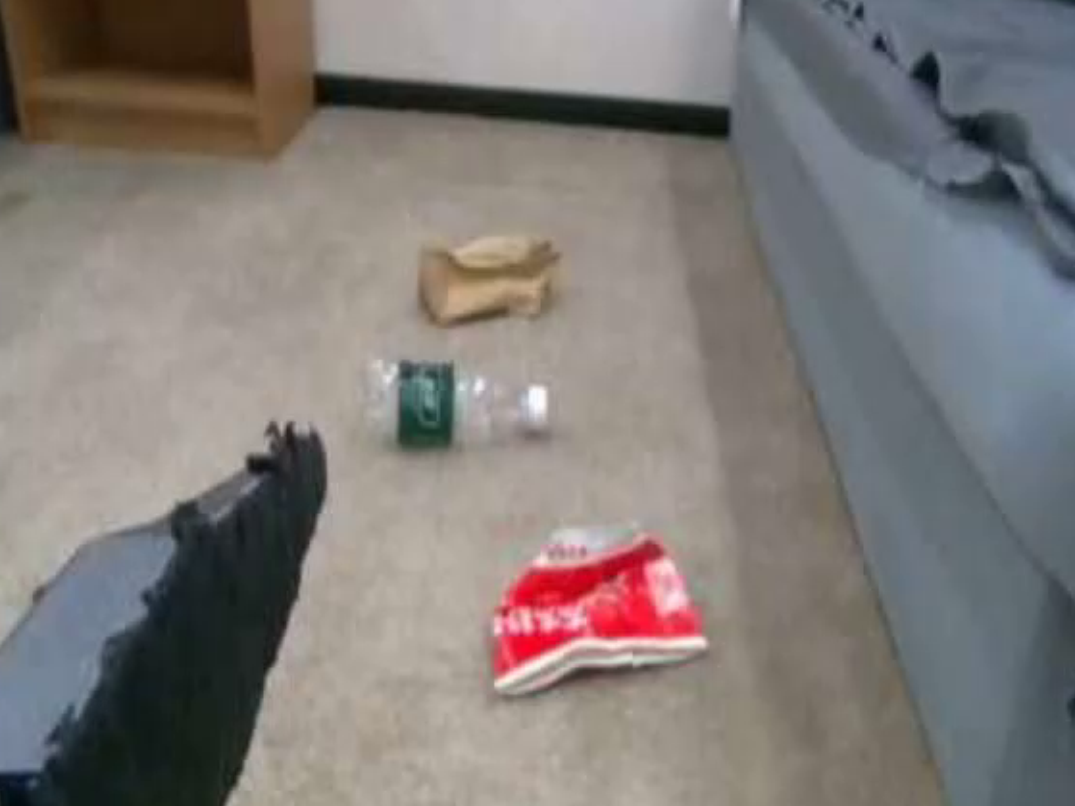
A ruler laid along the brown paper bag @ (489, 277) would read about 18 cm.
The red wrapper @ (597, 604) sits 73 cm from the camera.
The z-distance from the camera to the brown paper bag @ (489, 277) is 117 cm.
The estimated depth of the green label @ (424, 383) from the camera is 91 cm.
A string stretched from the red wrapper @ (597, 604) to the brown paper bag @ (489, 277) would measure 53 cm.
